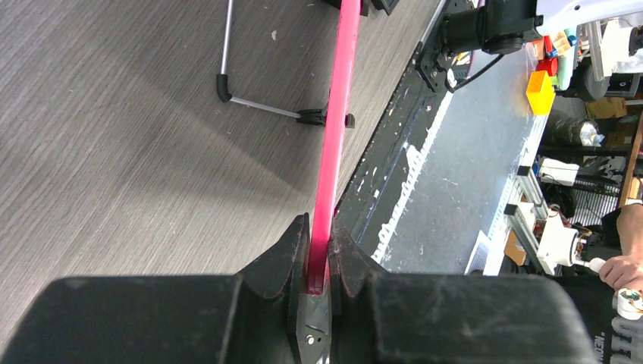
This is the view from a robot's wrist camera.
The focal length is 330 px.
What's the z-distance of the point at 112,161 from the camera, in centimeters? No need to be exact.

26 cm.

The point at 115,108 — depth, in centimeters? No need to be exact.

26 cm.

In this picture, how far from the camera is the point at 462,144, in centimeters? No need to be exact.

63 cm.

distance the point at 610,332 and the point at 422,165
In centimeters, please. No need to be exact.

70 cm.

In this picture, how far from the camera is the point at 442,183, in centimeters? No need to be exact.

60 cm.

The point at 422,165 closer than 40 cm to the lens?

No.

